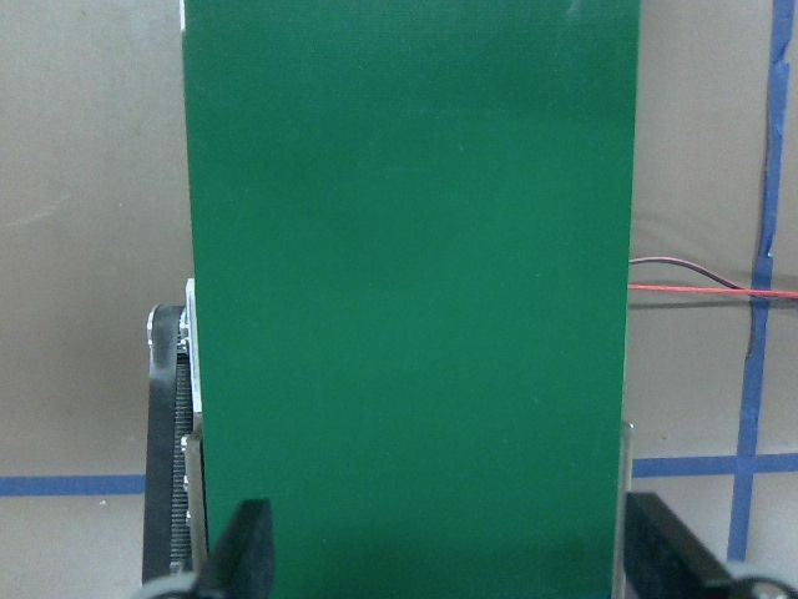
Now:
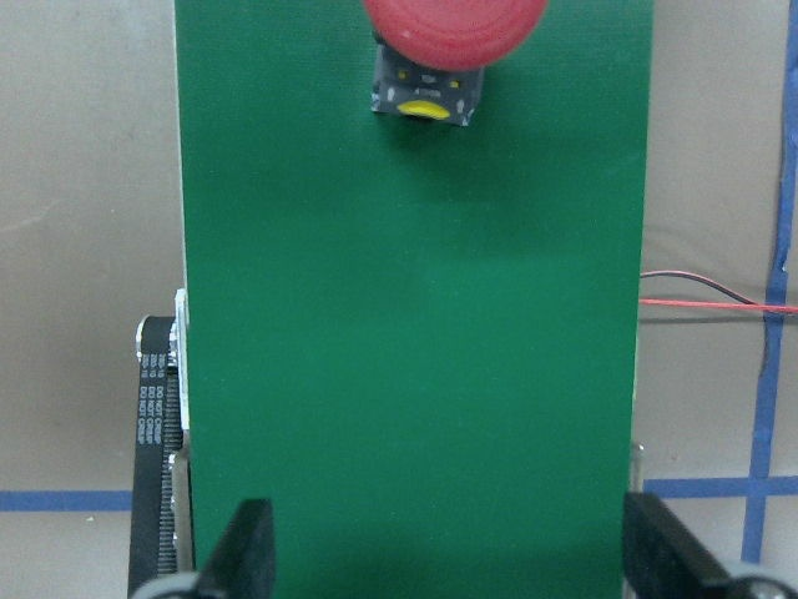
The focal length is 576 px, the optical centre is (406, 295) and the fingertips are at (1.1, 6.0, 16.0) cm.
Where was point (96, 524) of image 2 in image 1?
[109, 507]
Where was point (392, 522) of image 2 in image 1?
[391, 512]
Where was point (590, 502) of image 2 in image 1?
[583, 490]
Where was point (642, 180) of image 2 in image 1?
[631, 170]
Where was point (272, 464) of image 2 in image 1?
[280, 451]
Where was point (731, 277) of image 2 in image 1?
[718, 263]
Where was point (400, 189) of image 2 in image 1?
[399, 184]
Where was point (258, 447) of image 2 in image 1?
[267, 433]
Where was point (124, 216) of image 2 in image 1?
[132, 210]
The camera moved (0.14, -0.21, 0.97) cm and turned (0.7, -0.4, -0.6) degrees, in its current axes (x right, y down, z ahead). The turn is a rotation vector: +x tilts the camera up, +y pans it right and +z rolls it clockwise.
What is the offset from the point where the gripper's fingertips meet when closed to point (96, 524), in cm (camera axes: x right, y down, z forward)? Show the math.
Same point in image 1: (109, 507)
Lens distortion: small
Without the rotation = (109, 507) rotated by (-0.7, 0.4, 0.6) degrees = (110, 511)
Disparity in x = 110 − 96 = 14 px
Pixels from centre = 110 − 406 = -296 px
Depth = (focal length × move right − pixels from centre × move ahead) / disparity = (576 × 0.14 − (-296) × 0.97) / 14 = (80.64 − (-287.12)) / 14 = 367.76 / 14 = 26.3 cm
Right of the camera = (x − centre x) × depth / focal length = (96 − 406) × 26.3 / 576 = -14.2 cm
Down from the camera = (y − centre y) × depth / focal length = (524 − 295) × 26.3 / 576 = 10.5 cm
From the fingertips = (right, down, depth) − fingertips = (-14.2, 10.5, 26.3) − (1.1, 6.0, 16.0) = (-15.3, 4.5, 10.3) cm
Would the fingertips close on that exact spot? no
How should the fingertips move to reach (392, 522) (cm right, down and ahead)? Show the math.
Same point in image 1: (391, 512)
Lens distortion: small
Without the rotation = (391, 512) rotated by (-0.7, 0.4, 0.6) degrees = (393, 520)
Disparity in y = 520 − 522 = -2 px, too small to triangulate
Depth ≈ 19.7 cm
Right of the camera = (x − centre x) × depth / focal length = (392 − 406) × 19.7 / 576 = -0.5 cm
Down from the camera = (y − centre y) × depth / focal length = (522 − 295) × 19.7 / 576 = 7.8 cm
From the fingertips = (right, down, depth) − fingertips = (-0.5, 7.8, 19.7) − (1.1, 6.0, 16.0) = (-1.6, 1.8, 3.7) cm
Would the fingertips close on that exact spot? no
